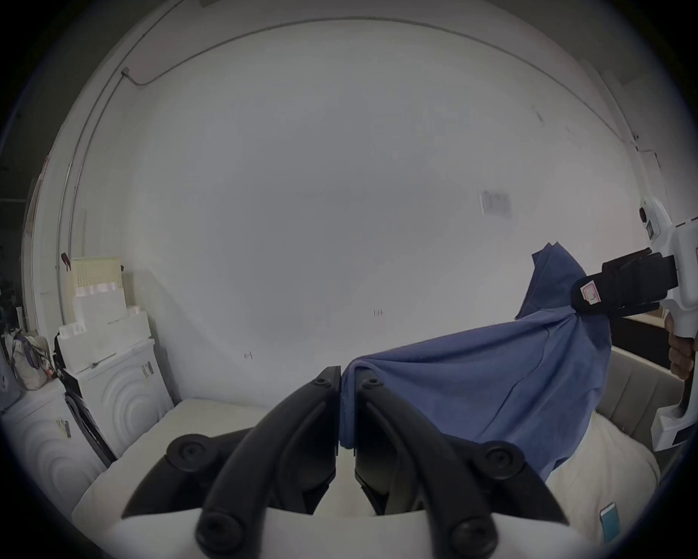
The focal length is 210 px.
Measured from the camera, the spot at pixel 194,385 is 957 mm away.
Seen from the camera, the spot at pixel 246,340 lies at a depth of 931 mm.
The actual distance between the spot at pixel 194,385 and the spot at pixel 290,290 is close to 901 mm.
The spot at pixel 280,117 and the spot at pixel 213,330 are 1156 mm apart.
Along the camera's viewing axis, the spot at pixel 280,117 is 852 mm out.
